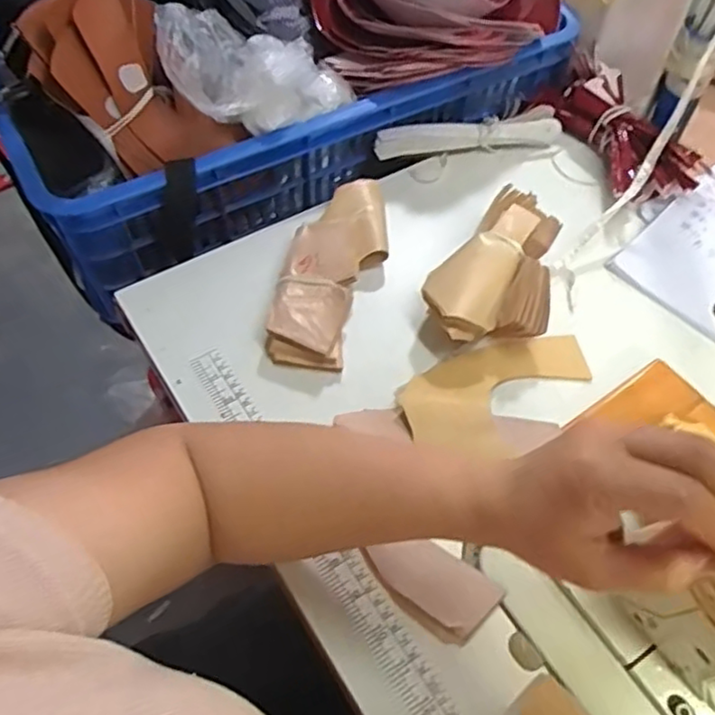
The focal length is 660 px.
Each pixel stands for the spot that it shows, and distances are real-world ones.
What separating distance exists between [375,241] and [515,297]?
5.36 inches

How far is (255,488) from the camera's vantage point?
372 mm

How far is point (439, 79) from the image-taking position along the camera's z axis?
0.644 meters

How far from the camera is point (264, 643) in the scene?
0.632 m

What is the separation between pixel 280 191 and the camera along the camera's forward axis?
0.683 meters

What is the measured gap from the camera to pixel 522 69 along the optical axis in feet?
2.317

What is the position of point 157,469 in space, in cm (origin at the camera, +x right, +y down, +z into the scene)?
(-10.9, 6.1, 36.3)

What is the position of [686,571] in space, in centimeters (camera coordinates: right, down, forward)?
(13.7, 8.9, 27.6)

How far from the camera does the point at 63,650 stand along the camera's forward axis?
269 millimetres

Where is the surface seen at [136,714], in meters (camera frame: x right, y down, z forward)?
(-0.089, 0.143, 0.267)

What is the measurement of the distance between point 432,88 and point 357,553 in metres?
0.450

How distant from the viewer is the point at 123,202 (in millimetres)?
570

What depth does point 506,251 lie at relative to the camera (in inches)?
21.25

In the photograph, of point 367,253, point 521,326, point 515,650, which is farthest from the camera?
point 367,253

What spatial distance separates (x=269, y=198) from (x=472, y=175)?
209mm

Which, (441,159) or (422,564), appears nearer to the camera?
(422,564)

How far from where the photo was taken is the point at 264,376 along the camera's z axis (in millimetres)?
535

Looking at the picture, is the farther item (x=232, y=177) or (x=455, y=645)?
(x=232, y=177)

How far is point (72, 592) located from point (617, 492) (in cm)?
23.6

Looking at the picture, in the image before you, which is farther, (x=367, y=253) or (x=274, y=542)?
(x=367, y=253)

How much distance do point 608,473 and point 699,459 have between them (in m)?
0.037

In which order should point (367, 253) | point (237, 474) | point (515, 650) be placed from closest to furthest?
1. point (237, 474)
2. point (515, 650)
3. point (367, 253)

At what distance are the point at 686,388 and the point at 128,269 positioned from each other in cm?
50.5
